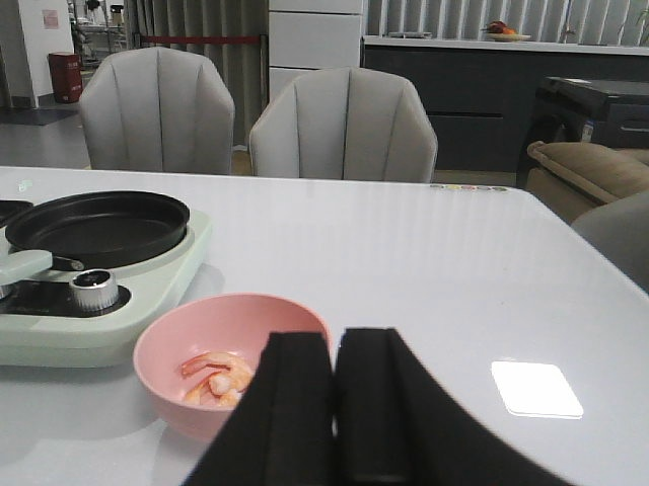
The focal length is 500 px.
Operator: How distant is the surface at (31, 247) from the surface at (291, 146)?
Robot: 91.6 centimetres.
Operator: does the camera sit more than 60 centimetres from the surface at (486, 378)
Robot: No.
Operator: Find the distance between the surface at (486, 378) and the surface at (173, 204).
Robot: 35.8 centimetres.
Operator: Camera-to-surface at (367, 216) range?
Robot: 75.1 centimetres.
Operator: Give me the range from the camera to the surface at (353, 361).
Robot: 10.0 centimetres.
